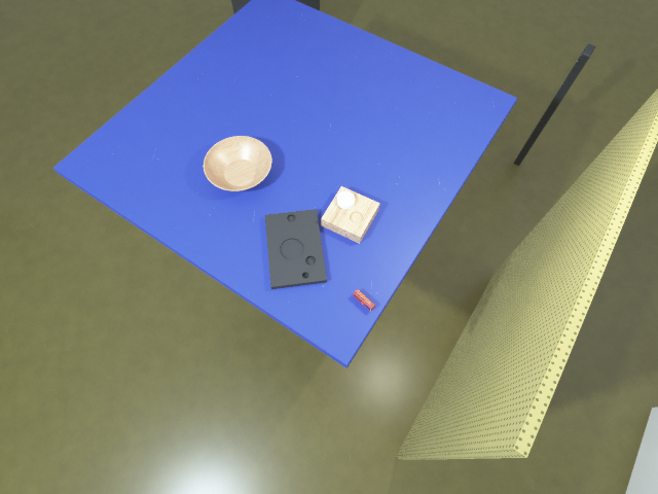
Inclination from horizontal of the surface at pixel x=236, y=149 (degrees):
42
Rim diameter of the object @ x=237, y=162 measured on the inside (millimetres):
160
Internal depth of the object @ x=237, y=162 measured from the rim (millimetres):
41
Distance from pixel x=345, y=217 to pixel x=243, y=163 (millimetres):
314
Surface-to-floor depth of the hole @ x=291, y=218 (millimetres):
7
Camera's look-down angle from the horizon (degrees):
63
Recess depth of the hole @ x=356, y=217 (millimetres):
4
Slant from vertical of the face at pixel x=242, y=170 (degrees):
90
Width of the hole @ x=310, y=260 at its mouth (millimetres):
23
